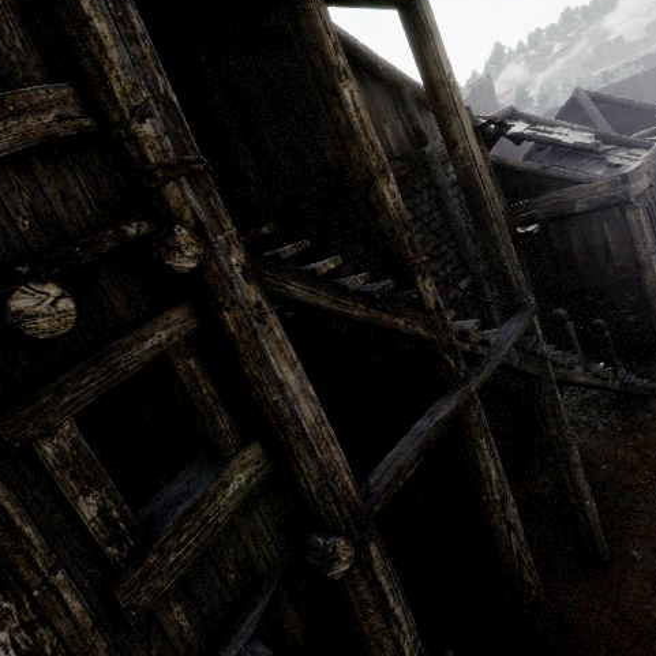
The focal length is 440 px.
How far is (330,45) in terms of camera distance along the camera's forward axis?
4306mm

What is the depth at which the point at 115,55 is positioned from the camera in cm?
287

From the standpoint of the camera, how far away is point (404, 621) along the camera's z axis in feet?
13.7

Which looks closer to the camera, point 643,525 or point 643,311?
point 643,525

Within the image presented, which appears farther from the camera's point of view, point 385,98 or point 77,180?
point 385,98

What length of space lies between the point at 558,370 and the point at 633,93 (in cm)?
5581

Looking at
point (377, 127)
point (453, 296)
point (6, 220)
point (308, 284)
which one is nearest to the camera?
point (6, 220)

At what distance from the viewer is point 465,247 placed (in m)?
9.82

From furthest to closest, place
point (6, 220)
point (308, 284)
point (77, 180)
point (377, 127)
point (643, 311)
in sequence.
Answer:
point (643, 311) > point (377, 127) > point (308, 284) > point (77, 180) > point (6, 220)

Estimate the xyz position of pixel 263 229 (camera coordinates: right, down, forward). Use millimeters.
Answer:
(-525, -807, 3545)

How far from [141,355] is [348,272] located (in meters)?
4.86

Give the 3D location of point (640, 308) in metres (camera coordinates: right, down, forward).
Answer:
(9.25, -0.58, 12.94)

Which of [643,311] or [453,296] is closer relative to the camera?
[453,296]

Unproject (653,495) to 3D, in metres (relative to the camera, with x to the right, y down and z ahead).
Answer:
(6.64, 3.40, 8.99)

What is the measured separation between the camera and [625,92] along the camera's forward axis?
47.3m

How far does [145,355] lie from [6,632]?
162 cm

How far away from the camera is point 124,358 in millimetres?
2888

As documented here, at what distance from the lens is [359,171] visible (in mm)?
4675

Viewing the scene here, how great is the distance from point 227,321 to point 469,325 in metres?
3.42

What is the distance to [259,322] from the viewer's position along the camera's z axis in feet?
11.2

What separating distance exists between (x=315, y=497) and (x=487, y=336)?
337 cm

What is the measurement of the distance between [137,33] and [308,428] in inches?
125

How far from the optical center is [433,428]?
4.84 meters
